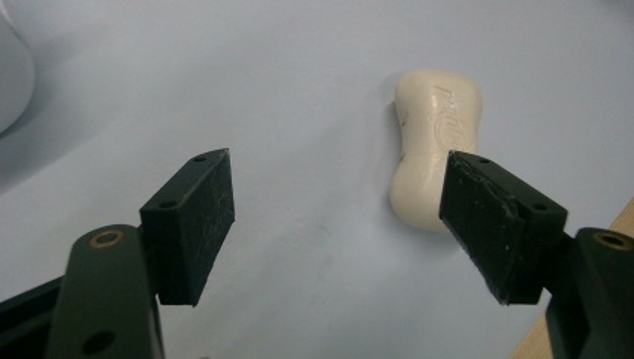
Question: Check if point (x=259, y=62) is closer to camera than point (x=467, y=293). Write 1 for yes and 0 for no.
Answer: 0

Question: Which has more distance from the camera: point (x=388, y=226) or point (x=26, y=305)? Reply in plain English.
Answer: Point (x=388, y=226) is farther.

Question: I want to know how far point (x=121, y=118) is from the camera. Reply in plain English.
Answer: About 17.9 cm.

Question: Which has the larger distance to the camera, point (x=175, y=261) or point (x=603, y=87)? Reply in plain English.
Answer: Looks like point (x=603, y=87).

